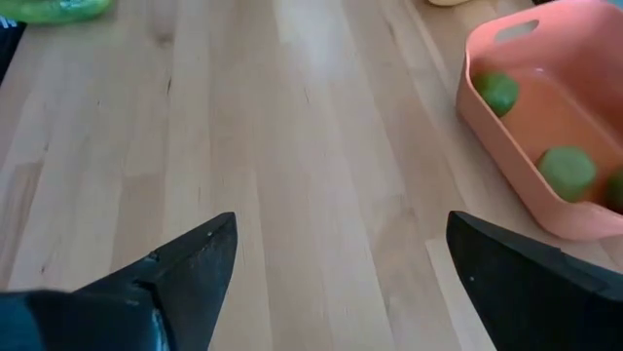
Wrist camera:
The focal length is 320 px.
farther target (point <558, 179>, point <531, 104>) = point <531, 104>
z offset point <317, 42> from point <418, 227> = 126 millimeters
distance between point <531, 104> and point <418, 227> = 187 millimeters
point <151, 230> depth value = 298 millimeters
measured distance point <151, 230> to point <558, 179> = 354 millimeters
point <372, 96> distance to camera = 354 millimeters
